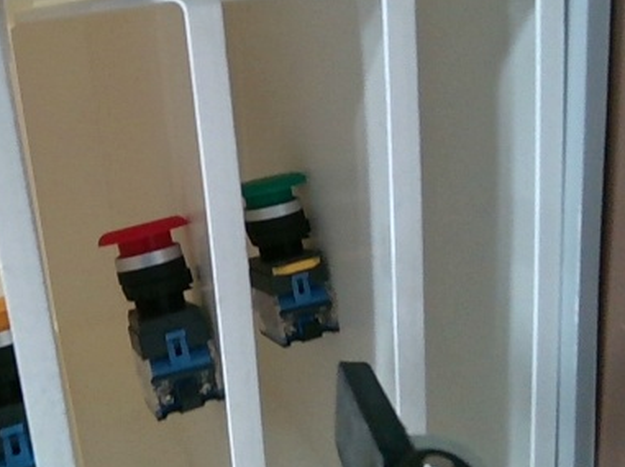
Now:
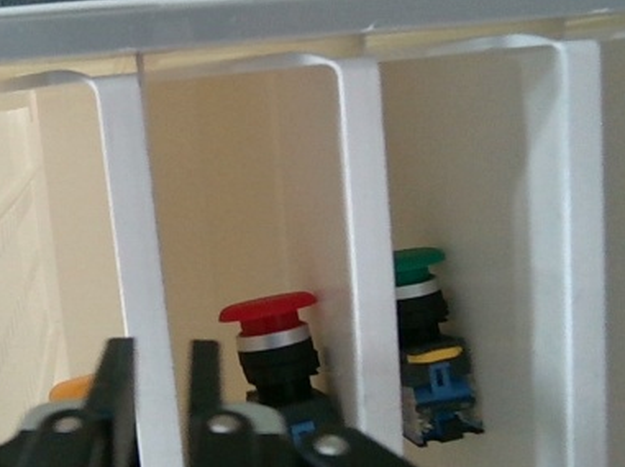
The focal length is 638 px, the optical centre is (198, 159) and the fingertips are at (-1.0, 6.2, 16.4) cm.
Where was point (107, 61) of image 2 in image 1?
out of view
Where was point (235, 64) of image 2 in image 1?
[94, 3]
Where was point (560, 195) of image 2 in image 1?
[385, 120]
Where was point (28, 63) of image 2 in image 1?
out of view
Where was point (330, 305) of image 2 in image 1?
[199, 227]
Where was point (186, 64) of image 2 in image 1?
[50, 4]
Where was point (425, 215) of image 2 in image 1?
[291, 142]
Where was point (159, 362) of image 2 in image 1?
[31, 281]
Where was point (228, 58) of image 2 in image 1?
out of view
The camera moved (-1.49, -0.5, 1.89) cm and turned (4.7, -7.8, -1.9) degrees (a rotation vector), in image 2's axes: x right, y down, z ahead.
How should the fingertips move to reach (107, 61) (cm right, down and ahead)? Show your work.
Same point in image 1: out of view, so can't triangulate
Depth ≈ 16.6 cm
Right of the camera = (x − centre x) × depth / focal length = (107 − 198) × 16.6 / 638 = -2.4 cm
Down from the camera = (y − centre y) × depth / focal length = (61 − 159) × 16.6 / 638 = -2.5 cm
From the fingertips = (right, down, depth) − fingertips = (-2.4, -2.5, 16.6) − (-1.0, 6.2, 16.4) = (-1.4, -8.7, 0.2) cm
Is that point where the fingertips would close? no
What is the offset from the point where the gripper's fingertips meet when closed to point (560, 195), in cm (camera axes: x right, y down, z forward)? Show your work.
Same point in image 1: (385, 120)
Lens distortion: small
With the camera's turn undone = (385, 120) rotated by (-4.7, 7.8, 1.9) degrees = (484, 180)
Disparity in x = 484 − 560 = -76 px
Pixels from centre = 484 − 198 = 286 px
Depth = (focal length × move right − pixels from centre × move ahead) / disparity = (638 × (-1.49) − 286 × 1.89) / (-76) = (-950.62 − 540.54) / (-76) = -1491.16 / (-76) = 19.6 cm
Right of the camera = (x − centre x) × depth / focal length = (560 − 198) × 19.6 / 638 = 11.1 cm
Down from the camera = (y − centre y) × depth / focal length = (195 − 159) × 19.6 / 638 = 1.1 cm
From the fingertips = (right, down, depth) − fingertips = (11.1, 1.1, 19.6) − (-1.0, 6.2, 16.4) = (12.1, -5.1, 3.2) cm
Is that point where the fingertips would close? no
